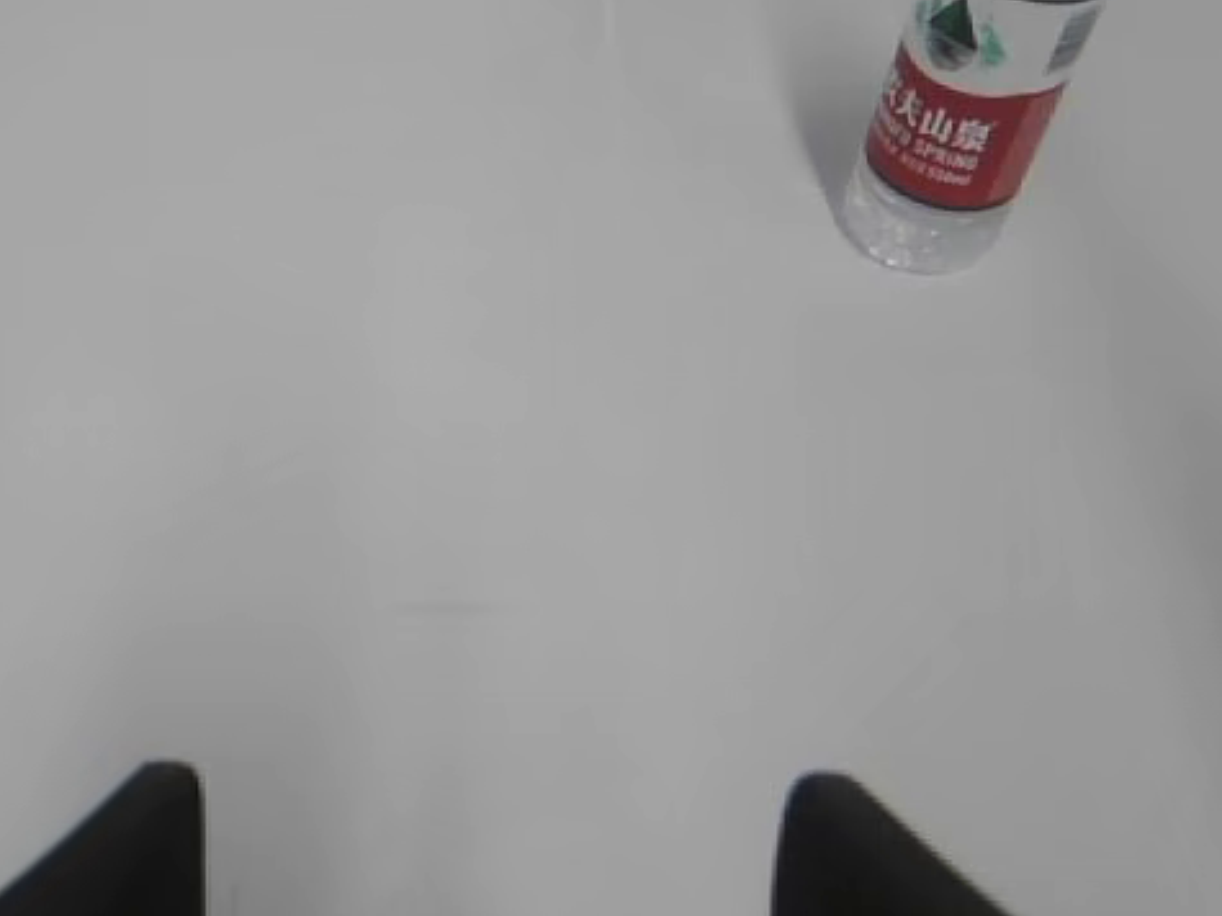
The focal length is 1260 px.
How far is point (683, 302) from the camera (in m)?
0.498
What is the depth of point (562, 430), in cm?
45.3
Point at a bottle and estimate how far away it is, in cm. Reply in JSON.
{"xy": [1002, 21], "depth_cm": 42.4}
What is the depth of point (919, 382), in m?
0.472
